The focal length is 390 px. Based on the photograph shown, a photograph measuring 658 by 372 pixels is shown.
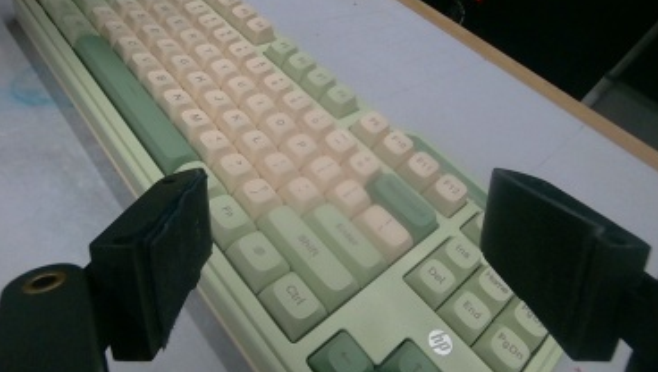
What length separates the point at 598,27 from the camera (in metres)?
1.393

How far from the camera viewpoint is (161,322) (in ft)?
0.227

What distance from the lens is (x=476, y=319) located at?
0.162 metres

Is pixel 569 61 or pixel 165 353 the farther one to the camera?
pixel 569 61

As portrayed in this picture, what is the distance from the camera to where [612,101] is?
1410 millimetres

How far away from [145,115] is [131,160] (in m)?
0.025

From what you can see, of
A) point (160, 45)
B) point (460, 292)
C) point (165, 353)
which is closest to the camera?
point (165, 353)

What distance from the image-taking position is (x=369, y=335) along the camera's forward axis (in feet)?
0.502

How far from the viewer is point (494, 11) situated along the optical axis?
172.2 cm

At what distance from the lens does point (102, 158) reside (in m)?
0.202

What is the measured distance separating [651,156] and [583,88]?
128.1 centimetres

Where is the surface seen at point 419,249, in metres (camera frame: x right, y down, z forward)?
(0.042, 0.030, 0.185)

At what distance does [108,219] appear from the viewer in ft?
0.589

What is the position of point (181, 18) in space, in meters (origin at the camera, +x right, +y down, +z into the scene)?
(-0.100, -0.113, 0.257)

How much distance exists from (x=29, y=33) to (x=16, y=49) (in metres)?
0.013

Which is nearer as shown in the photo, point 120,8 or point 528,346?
point 528,346

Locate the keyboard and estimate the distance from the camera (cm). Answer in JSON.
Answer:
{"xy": [233, 118], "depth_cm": 20.6}

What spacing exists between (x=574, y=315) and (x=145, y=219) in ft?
0.268
